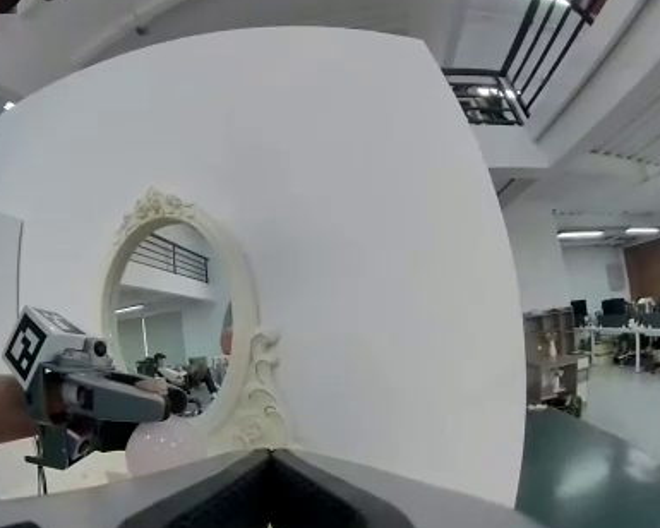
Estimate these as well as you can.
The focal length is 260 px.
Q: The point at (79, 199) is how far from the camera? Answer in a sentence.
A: The camera depth at the point at (79, 199) is 67.4 cm.
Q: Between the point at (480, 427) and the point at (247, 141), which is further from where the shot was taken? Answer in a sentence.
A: Between the point at (247, 141) and the point at (480, 427), the object deeper in the scene is the point at (247, 141).
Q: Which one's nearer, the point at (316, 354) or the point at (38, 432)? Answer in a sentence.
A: Between the point at (316, 354) and the point at (38, 432), the one closer to the camera is the point at (38, 432).
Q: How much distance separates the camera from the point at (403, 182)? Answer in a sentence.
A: The point at (403, 182) has a depth from the camera of 66.7 cm.
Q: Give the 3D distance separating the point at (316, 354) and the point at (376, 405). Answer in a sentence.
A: Going straight from the point at (316, 354) to the point at (376, 405) covers 18.3 cm.
